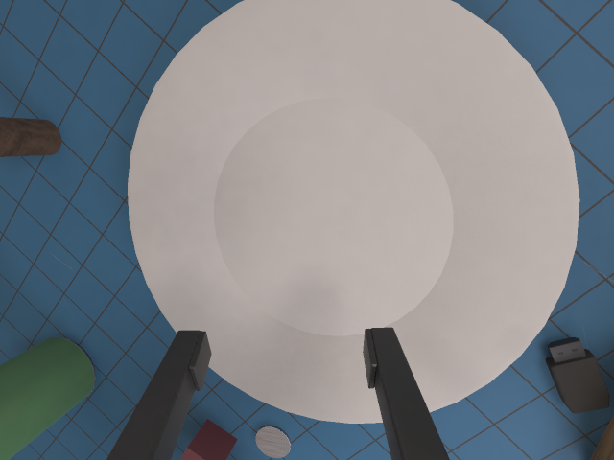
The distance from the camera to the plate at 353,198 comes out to 7.4 inches.
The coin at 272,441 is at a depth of 9.5 inches.
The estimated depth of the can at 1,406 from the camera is 8.2 inches.
